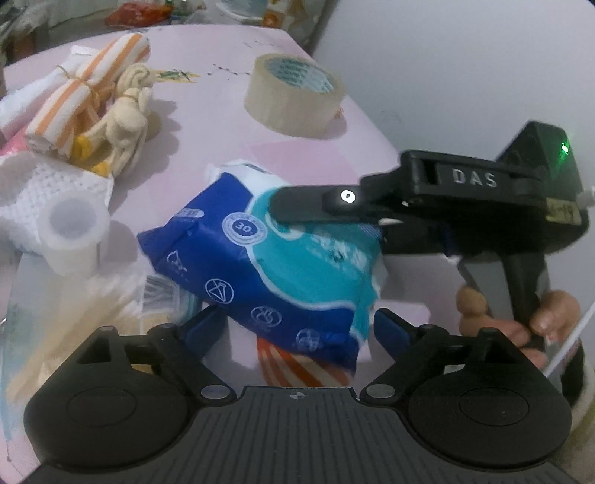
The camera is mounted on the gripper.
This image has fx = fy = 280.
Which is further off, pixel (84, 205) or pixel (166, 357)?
pixel (84, 205)
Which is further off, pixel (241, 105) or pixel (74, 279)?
pixel (241, 105)
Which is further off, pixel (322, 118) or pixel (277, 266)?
pixel (322, 118)
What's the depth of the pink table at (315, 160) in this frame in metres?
0.241
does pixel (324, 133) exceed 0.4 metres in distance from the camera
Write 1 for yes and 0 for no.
0
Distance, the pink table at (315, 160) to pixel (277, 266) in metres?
0.147
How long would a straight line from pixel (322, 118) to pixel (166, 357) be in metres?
0.231
